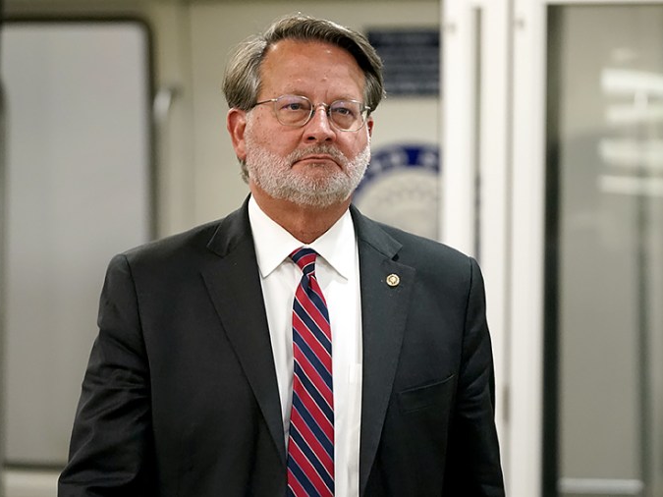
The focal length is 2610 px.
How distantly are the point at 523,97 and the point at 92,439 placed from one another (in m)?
2.78

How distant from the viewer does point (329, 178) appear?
495 cm

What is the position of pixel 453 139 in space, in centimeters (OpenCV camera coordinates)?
(34, -30, 731)

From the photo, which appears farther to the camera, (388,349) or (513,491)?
(513,491)

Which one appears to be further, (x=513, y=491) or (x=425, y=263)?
(x=513, y=491)

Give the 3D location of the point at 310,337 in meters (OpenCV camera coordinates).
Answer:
(-0.04, 0.17, 4.90)

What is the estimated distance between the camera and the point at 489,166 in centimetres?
731

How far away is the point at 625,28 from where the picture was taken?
23.8ft

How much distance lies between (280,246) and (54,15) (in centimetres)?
640

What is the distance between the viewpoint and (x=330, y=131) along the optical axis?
4953 mm

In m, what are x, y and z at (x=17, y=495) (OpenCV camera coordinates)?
(-1.37, 1.08, 11.40)

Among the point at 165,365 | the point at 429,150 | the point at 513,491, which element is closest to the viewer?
the point at 165,365

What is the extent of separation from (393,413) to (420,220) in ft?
20.6

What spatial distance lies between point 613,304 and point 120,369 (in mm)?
2764

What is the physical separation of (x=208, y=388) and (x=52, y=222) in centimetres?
668

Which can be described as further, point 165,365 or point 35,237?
point 35,237

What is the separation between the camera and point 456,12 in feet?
23.9

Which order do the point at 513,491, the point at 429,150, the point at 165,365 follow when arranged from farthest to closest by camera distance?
the point at 429,150 > the point at 513,491 > the point at 165,365

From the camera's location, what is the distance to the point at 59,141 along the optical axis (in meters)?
11.4

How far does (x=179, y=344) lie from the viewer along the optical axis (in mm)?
4917

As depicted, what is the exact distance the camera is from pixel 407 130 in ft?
36.6

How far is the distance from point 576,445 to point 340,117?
267cm

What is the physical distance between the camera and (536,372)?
24.2 feet
